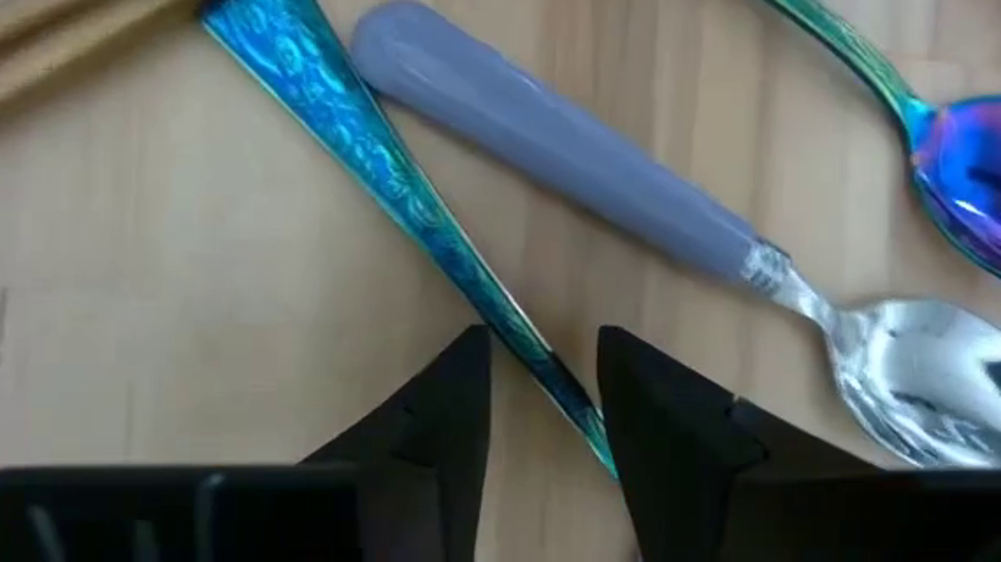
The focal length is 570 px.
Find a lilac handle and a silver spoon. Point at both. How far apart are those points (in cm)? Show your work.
Lilac handle: at (425, 64), depth ≈ 10.8 cm
Silver spoon: at (949, 392), depth ≈ 11.4 cm
Gap across the image ≈ 12.3 cm
Depth gap = 11.4 - 10.8 = 0.6 cm
Straight-line distance = √(gap across the image² + depth gap²) = √(12.3² + 0.6²) = 12.3 cm
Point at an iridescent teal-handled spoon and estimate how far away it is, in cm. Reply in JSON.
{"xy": [984, 139], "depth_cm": 11.8}
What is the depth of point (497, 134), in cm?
11.1
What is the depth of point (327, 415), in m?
0.109
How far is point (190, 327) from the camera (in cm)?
10.5
